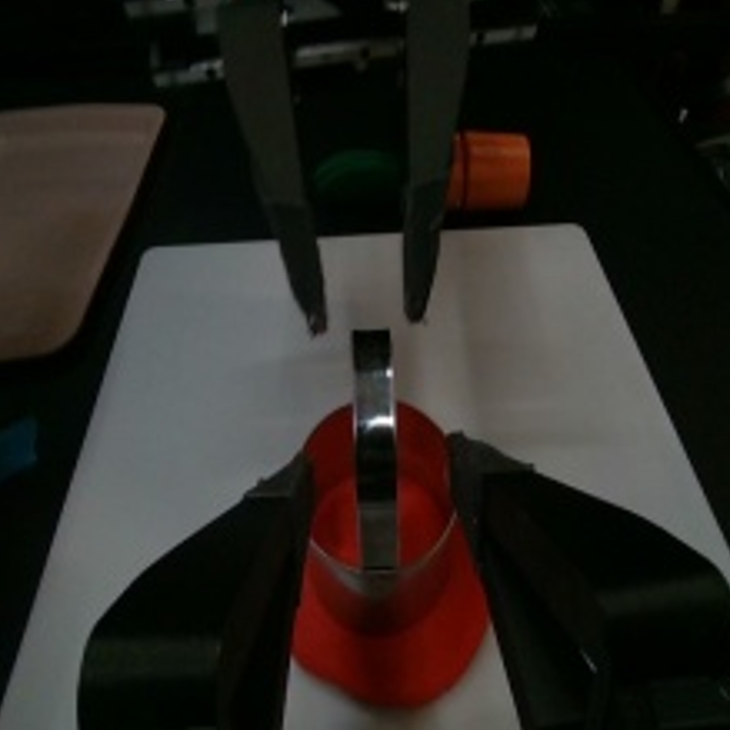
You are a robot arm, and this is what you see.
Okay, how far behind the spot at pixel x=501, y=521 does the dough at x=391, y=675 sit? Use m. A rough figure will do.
Just about 0.06 m.
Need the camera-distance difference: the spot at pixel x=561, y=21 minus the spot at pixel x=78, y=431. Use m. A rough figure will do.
Something like 0.24 m.
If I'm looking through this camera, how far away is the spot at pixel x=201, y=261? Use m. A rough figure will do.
The depth is 0.31 m.
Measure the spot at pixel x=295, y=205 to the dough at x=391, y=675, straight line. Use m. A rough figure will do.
They're about 0.12 m apart.
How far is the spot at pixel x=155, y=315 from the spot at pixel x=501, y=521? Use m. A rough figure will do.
They're about 0.23 m apart.
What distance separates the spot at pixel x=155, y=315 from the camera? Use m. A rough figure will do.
That's 0.28 m.
